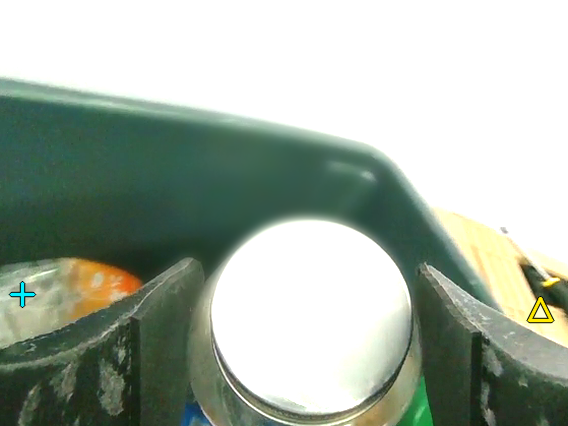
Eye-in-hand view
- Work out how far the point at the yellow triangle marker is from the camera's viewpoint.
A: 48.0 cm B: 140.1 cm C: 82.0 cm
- A: 48.0 cm
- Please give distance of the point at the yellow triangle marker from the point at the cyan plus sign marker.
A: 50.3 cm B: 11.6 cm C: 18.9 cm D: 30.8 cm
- A: 50.3 cm
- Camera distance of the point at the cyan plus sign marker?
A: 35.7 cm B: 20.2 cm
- B: 20.2 cm
